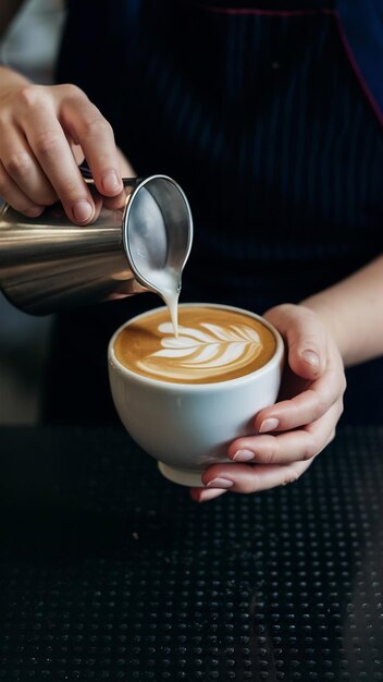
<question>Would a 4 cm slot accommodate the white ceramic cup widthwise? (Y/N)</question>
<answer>N</answer>
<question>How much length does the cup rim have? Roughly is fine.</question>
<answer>Estimated 10 cm.</answer>
